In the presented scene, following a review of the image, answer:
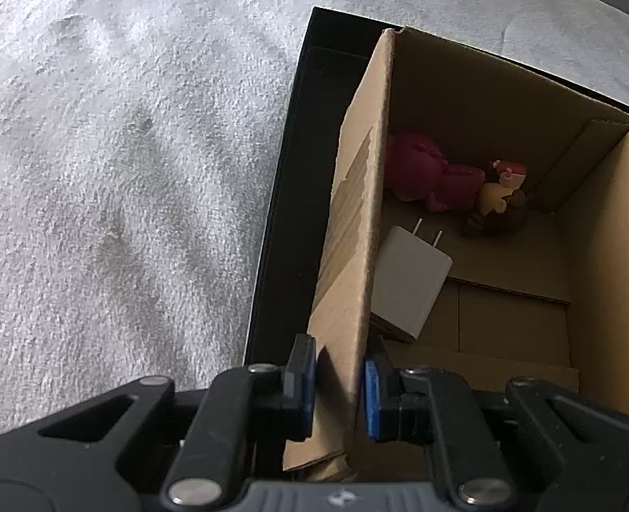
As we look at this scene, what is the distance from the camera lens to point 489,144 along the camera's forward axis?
0.268m

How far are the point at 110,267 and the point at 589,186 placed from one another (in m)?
0.281

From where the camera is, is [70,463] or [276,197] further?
[276,197]

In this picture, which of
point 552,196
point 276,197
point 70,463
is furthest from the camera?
point 552,196

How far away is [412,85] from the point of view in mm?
245

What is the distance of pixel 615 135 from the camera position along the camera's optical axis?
0.243 meters

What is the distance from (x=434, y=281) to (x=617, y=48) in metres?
0.522

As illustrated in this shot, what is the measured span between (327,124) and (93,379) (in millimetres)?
215

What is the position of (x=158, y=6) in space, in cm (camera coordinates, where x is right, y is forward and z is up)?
(-13.9, 37.8, 21.4)

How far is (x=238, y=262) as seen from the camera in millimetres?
260

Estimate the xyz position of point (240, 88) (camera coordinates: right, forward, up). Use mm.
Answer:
(-53, 332, 117)

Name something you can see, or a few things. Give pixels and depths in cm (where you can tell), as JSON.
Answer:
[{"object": "black tray", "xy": [274, 250]}, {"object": "pink toy", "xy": [424, 177], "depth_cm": 26.1}, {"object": "white charger", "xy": [409, 283], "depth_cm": 23.8}, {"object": "small doll", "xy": [503, 197], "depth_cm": 26.7}]

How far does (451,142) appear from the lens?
0.271 meters

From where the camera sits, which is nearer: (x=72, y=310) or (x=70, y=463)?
(x=70, y=463)

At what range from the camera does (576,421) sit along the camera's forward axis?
7.4cm

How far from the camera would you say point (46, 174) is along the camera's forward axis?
26.6cm

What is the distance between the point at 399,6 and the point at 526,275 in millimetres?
316

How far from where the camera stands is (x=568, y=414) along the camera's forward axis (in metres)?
0.076
